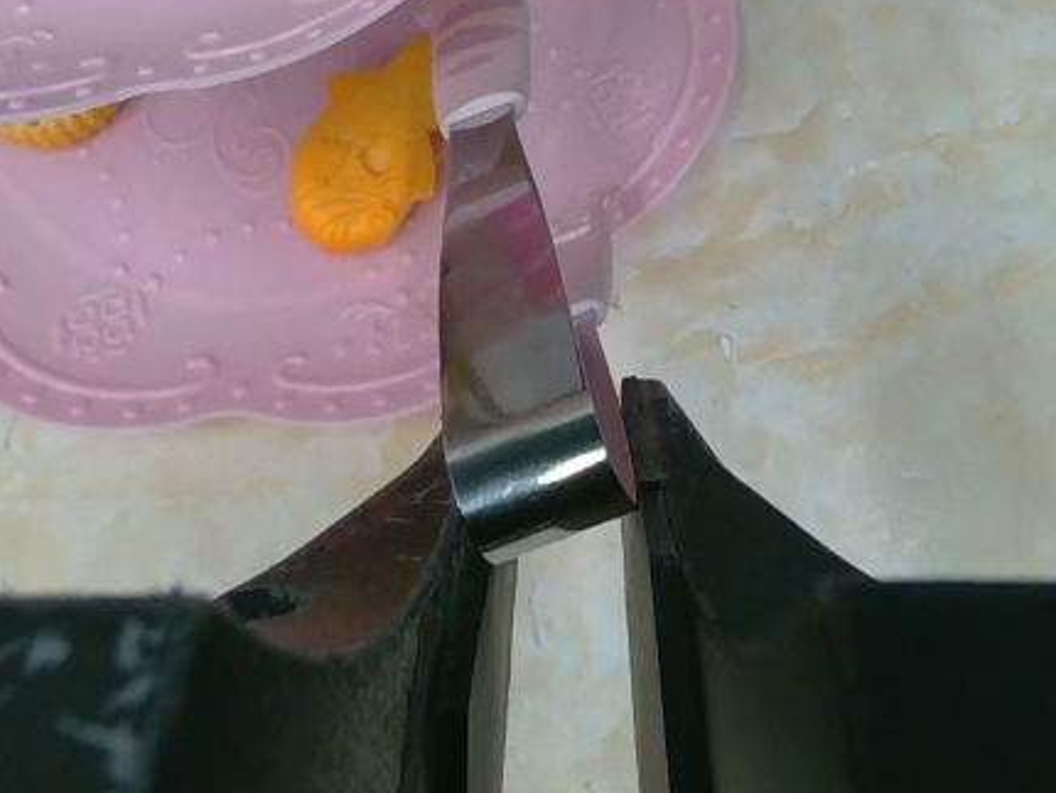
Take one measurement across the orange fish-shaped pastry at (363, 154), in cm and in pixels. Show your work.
Physical span ≈ 4.9 cm
Edge pixels: (363, 72), (363, 251)
Span in the image = 251 - 72 = 179 px
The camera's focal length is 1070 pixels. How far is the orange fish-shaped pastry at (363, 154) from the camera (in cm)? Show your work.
Distance from the camera = focal length × physical span / span in the image = 1070 × 4.9 / 179 = 29.3 cm
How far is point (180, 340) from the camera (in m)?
0.27
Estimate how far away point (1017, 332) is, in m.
0.27
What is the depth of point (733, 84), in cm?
29.5
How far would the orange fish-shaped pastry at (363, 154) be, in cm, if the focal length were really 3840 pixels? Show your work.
Distance from the camera = focal length × physical span / span in the image = 3840 × 4.9 / 179 = 105.1 cm
